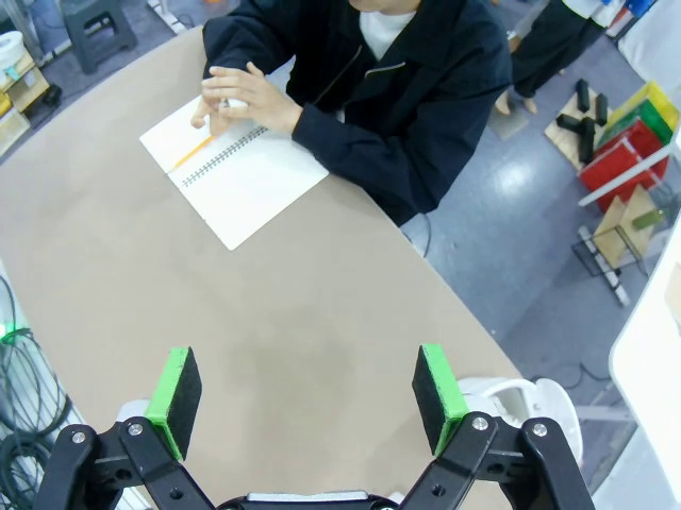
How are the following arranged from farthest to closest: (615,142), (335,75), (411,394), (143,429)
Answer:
(615,142) > (335,75) > (411,394) > (143,429)

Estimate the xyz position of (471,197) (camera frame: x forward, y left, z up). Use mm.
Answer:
(1692, -601, 309)

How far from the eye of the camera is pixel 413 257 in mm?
619

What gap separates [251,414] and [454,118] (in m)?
0.529

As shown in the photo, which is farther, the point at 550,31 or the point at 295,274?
the point at 550,31

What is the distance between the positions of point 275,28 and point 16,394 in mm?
909

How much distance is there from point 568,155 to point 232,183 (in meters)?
1.989

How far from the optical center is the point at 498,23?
1.523ft

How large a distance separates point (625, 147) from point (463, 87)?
5.216ft

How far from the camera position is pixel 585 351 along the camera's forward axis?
5.255 feet

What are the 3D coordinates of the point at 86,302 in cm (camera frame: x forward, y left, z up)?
(52.2, 40.3, -6.0)

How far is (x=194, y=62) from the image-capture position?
65.4 centimetres

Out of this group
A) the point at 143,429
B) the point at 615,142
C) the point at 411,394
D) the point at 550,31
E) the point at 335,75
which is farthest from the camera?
the point at 615,142

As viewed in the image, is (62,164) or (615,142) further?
(615,142)

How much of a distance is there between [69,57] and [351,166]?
81.09 inches

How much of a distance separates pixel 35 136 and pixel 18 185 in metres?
0.108

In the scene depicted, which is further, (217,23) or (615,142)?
(615,142)

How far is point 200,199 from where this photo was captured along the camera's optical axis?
23.20 inches

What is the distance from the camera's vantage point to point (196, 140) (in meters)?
0.612

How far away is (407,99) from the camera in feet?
1.877

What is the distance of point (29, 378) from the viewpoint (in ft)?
1.933

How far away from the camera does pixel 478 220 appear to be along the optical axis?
1.671 meters

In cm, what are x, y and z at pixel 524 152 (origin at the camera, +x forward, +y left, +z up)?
(181.8, -95.9, 58.7)
